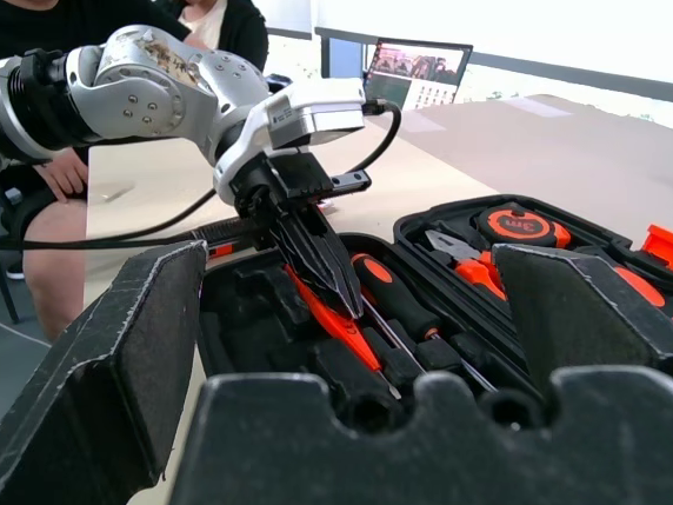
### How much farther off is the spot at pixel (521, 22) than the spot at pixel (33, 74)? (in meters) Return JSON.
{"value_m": 0.653}

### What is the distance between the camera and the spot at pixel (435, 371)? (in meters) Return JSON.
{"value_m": 0.236}

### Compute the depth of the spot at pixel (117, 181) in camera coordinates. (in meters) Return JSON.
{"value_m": 0.510}

